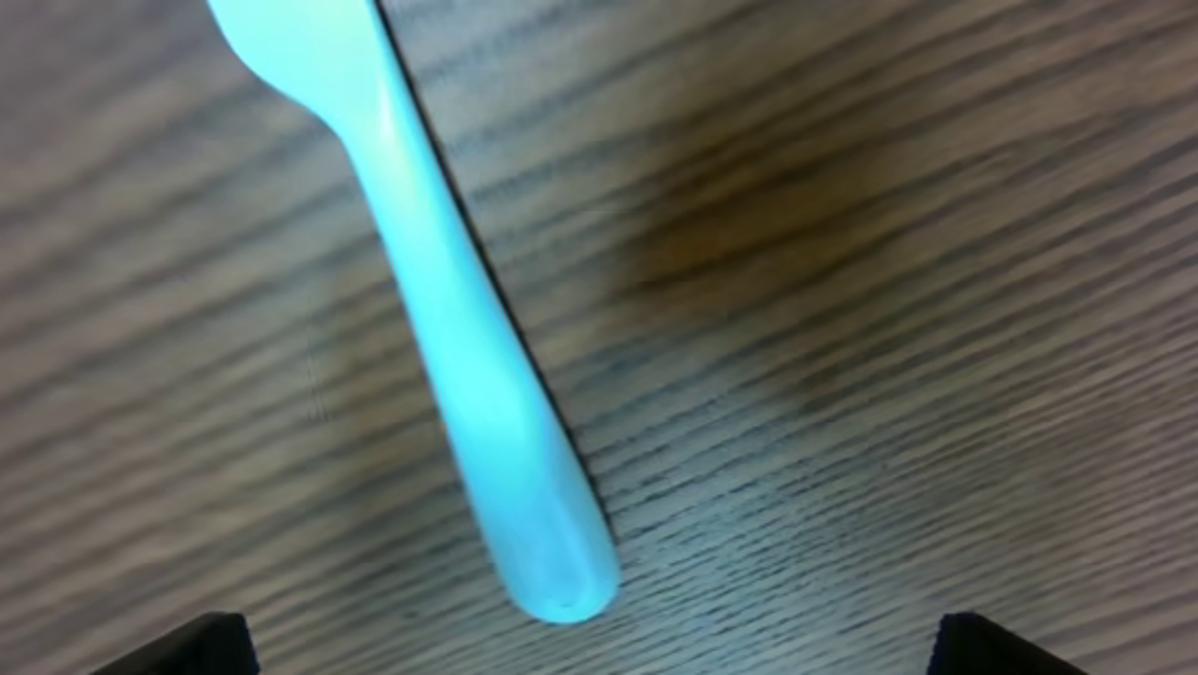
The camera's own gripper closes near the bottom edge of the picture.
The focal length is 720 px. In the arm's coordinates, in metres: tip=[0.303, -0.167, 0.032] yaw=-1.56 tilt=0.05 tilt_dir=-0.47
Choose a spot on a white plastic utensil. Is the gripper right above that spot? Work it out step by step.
White plastic utensil: pixel (311, 42)
Going straight down, the gripper lands at: (576, 514)
Gap right in the picture: about -0.038 m
Gap up in the picture: about 0.076 m
Picture right, in the arm's axes = (cos(yaw), sin(yaw)) = (cos(-1.56), sin(-1.56)) = (0.011, -1.000)
Picture up, in the arm's axes = (-sin(yaw), cos(yaw)) = (1.000, 0.011)
Move = gap right * picture right + gap up * picture up = -0.038 * (0.011, -1.000) + 0.076 * (1.000, 0.011) = (0.076, 0.039) m
New position = tip + move = (0.303, -0.167) + (0.076, 0.039) = (0.379, -0.128) m
Distance to move = sqrt(0.076^2 + 0.039^2) = 0.085 m
Lined up (within 0.02 m)? 0.085 >= 0.02, so no
